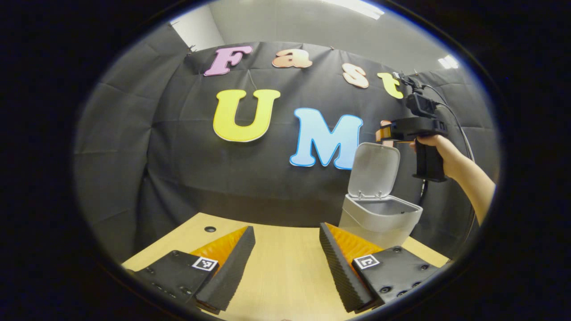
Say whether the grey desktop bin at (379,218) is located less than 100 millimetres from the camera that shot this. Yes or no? No
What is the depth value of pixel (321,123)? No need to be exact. It's roughly 717 millimetres from the lens.
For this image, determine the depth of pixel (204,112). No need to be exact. Pixel (204,112) sits about 632 millimetres away.
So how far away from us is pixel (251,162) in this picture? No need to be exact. Estimated at 686 millimetres.
